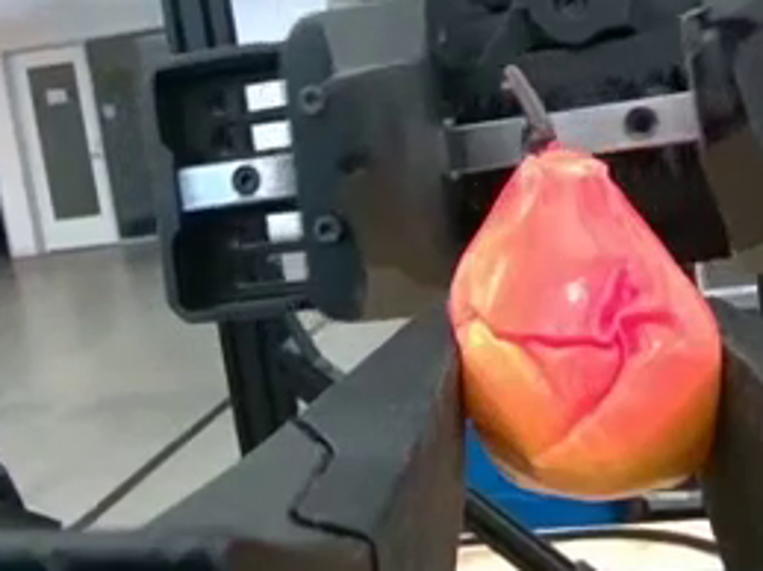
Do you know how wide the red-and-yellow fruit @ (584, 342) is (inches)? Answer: Roughly 1.0 inches.
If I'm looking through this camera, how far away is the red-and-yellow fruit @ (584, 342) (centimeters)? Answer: Roughly 8.9 centimeters.
